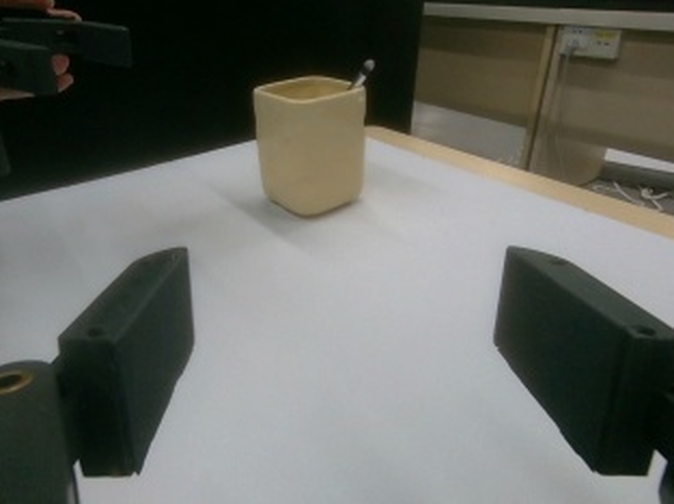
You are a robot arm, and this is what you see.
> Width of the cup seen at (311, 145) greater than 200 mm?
No.
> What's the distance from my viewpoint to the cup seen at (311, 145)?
40.5 cm.
